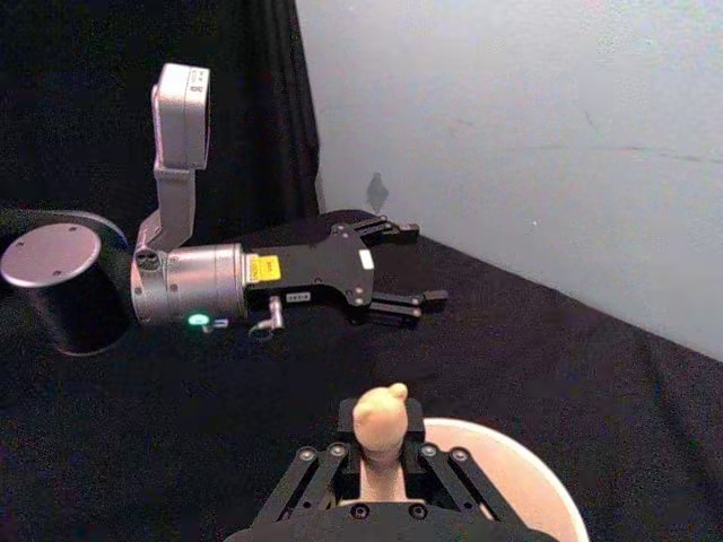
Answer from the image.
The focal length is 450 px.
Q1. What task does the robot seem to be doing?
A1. Moving a pale object over a bowl-like container

Q2. Please compare the spot at (x=382, y=425) and the spot at pixel (x=294, y=199) and say which is nearer to the camera. Return JSON.
A2. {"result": "spot at (x=382, y=425)"}

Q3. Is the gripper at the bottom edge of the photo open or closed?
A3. Closed around an object

Q4. How far is the spot at (x=382, y=425) located from the spot at pixel (x=662, y=155) (cm)? Return JSON.
A4. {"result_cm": 40.9}

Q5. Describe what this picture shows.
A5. A black gripper holds a pale, knobbly object by a round, light-coloured container, while a second silver-and-black robot arm sits on a black cloth beside a pale wall.

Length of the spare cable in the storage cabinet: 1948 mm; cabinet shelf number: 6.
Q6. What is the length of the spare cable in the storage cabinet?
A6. 1948 mm

